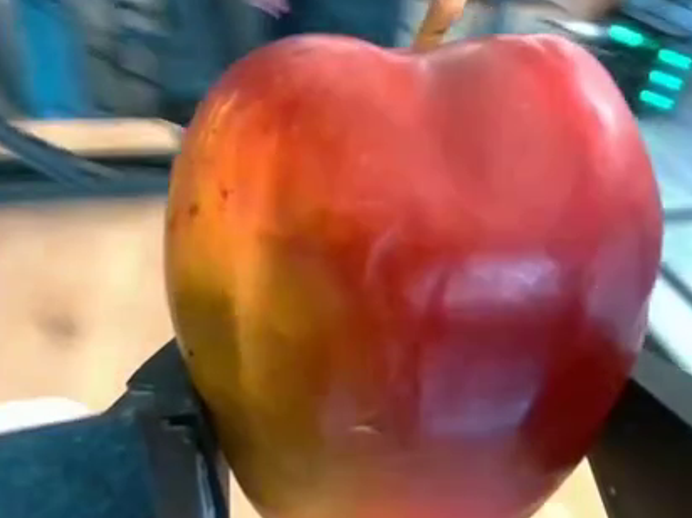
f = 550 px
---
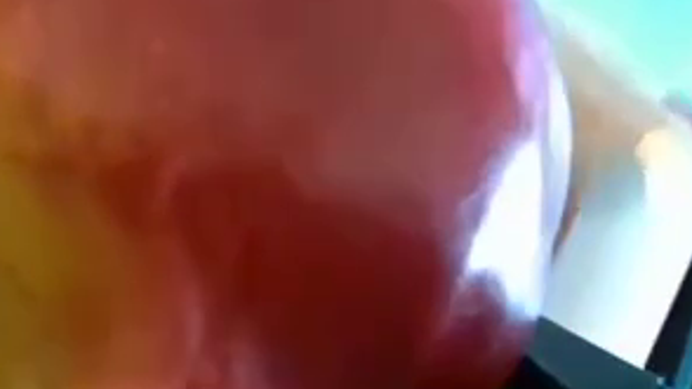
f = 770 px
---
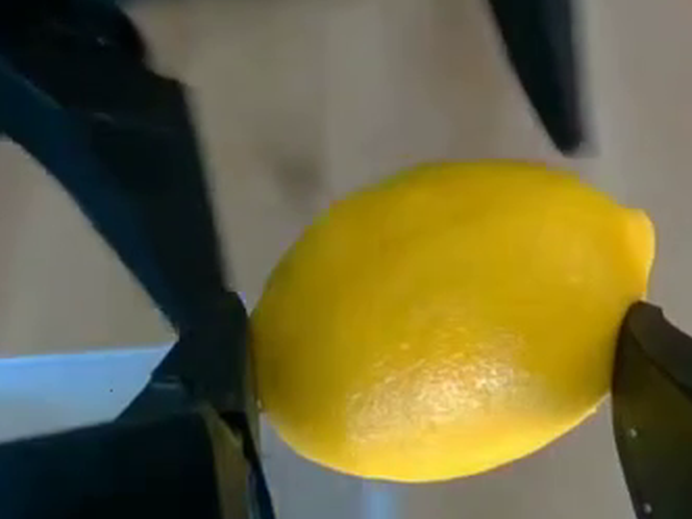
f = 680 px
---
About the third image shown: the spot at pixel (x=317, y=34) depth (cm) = 44.2
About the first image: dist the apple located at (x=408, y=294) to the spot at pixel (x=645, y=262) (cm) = 3.7
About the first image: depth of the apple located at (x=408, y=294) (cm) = 6.8
